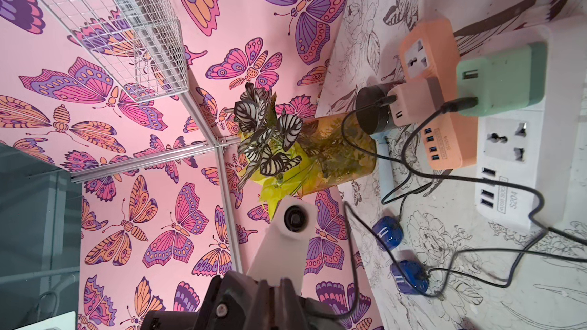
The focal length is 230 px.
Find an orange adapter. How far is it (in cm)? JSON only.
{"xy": [415, 103], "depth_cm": 24.4}
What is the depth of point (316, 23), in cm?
53.5
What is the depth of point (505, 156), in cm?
19.9
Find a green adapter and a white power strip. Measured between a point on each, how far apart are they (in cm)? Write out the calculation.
Green adapter: pixel (500, 76), depth ≈ 15.6 cm
White power strip: pixel (531, 132), depth ≈ 17.7 cm
Offset in the image plane ≈ 5.6 cm
Depth offset = 17.7 − 15.6 = 2.1 cm
Distance = √(offset in the image plane² + depth offset²) = √(5.6² + 2.1²) = 6.0 cm
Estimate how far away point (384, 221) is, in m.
0.452
